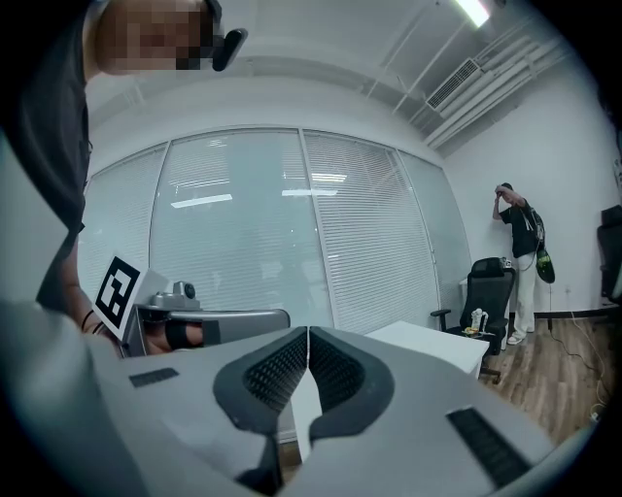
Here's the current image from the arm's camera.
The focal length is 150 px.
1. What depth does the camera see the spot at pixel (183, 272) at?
Estimated at 64.4 cm.
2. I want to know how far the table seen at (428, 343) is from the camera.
That's 52.1 cm.
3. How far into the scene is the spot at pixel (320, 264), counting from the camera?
Its depth is about 85.9 cm.
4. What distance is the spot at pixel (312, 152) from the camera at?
Close to 100.5 cm.
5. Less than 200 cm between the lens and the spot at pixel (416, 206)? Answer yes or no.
yes
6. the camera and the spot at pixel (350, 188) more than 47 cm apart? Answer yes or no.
yes
